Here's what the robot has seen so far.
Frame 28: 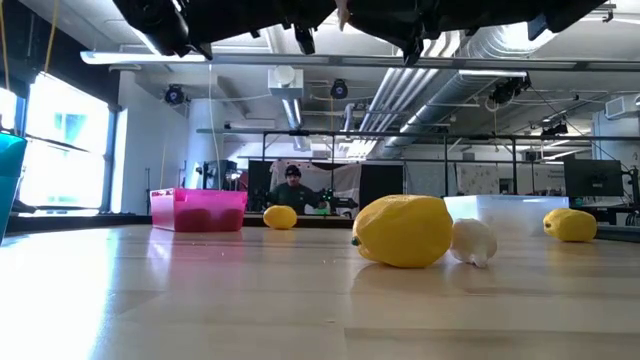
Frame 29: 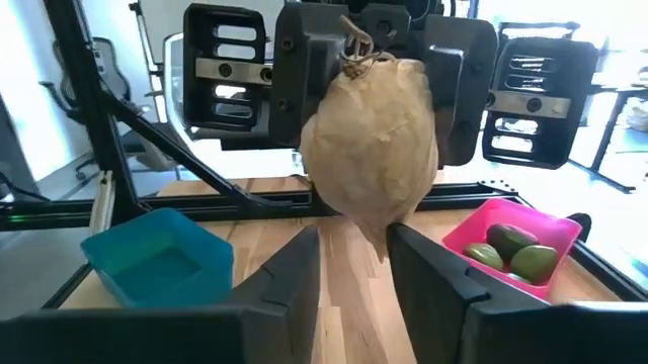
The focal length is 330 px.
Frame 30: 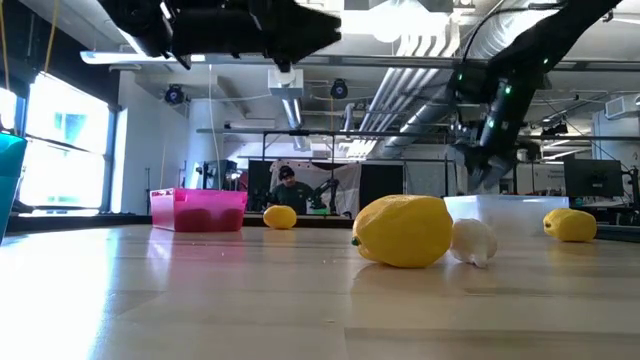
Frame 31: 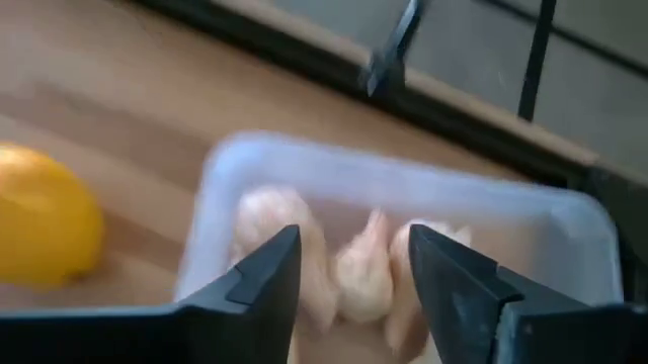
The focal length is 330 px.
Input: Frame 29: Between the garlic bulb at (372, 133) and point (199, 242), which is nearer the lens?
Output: The garlic bulb at (372, 133), it seems.
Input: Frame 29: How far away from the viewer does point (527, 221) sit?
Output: About 0.510m.
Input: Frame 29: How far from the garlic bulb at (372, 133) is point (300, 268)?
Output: Approximately 0.047m.
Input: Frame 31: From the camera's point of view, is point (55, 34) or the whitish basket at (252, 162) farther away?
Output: point (55, 34)
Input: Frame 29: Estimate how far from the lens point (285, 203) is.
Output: Looks like 0.615m.
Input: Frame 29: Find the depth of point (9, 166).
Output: I'd say 2.061m.
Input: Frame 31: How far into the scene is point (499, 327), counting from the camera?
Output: 0.060m or so.
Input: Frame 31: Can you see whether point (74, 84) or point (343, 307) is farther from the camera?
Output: Point (74, 84) is deeper.
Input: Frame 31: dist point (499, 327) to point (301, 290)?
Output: About 0.095m apart.
